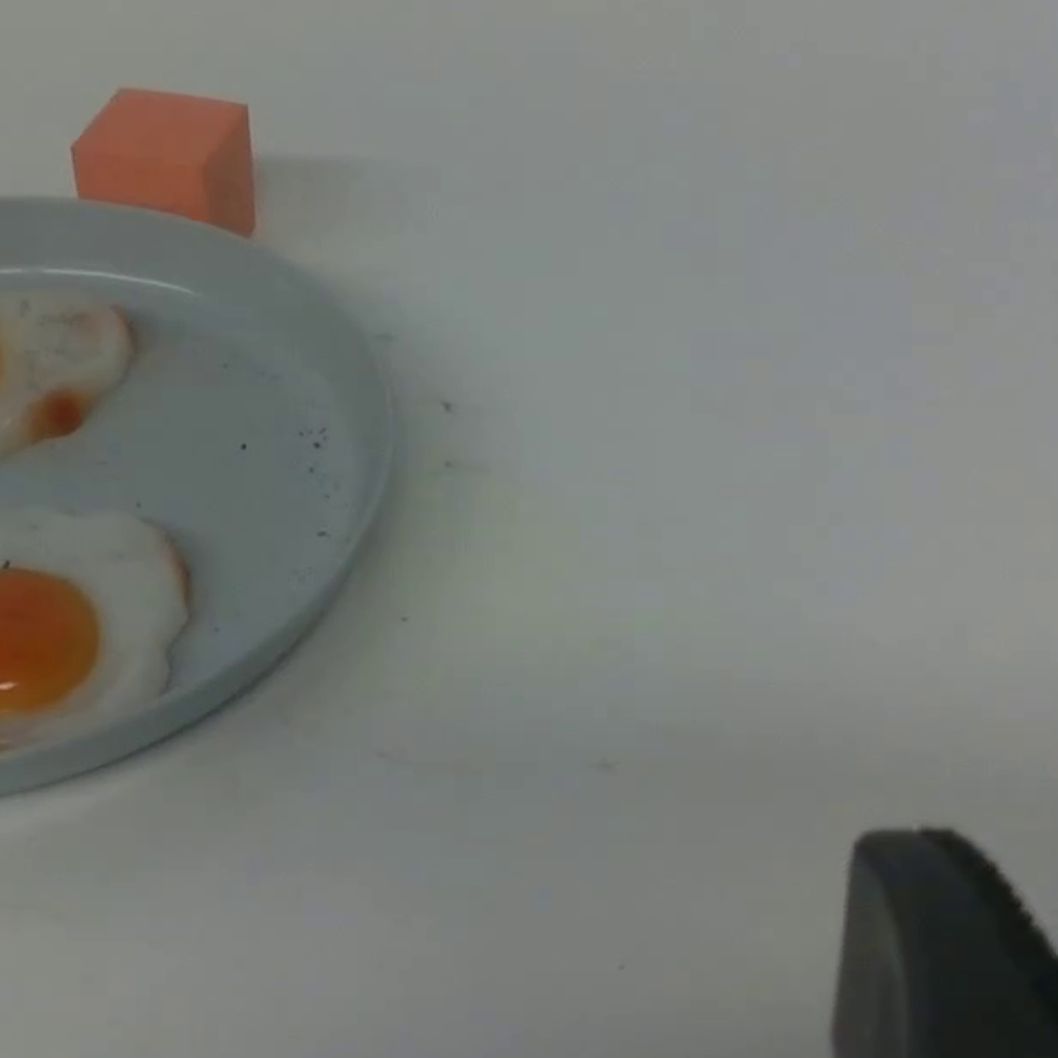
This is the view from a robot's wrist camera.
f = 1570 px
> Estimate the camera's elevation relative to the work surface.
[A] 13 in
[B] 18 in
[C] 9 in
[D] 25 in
C
